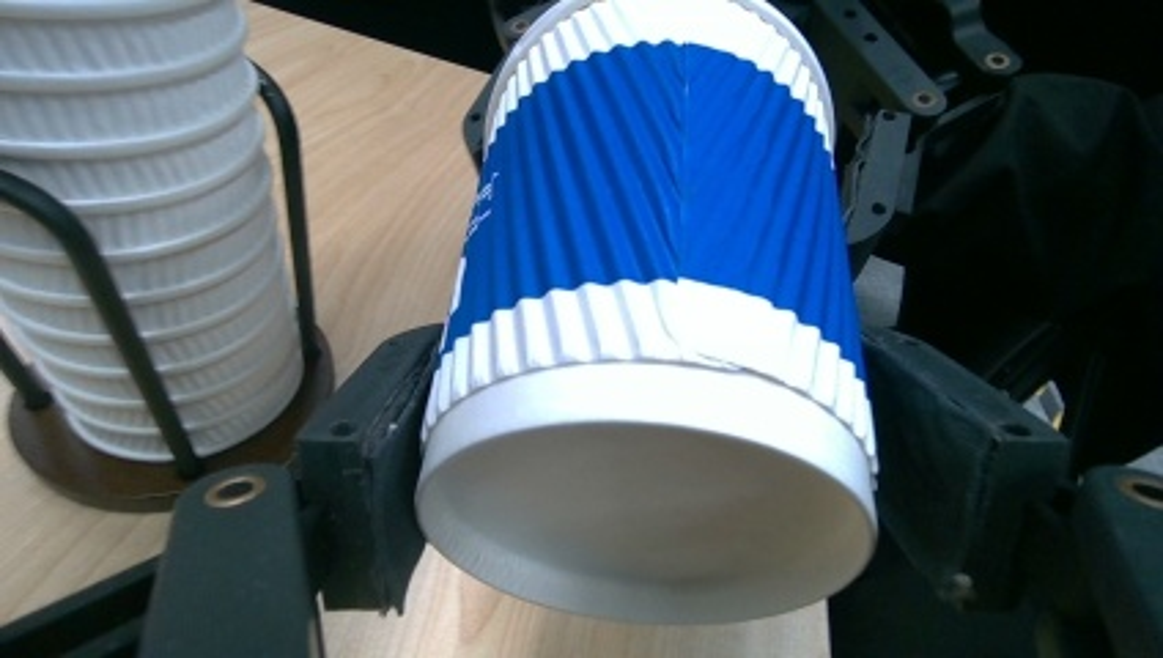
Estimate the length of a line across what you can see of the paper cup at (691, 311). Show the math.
Physical size ≈ 5.2 cm
Endpoints: (451, 311), (854, 311)
Size in the image = 854 - 451 = 403 px
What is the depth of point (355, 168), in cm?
38.4
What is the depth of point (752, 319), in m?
0.06
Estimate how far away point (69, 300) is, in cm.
15.5
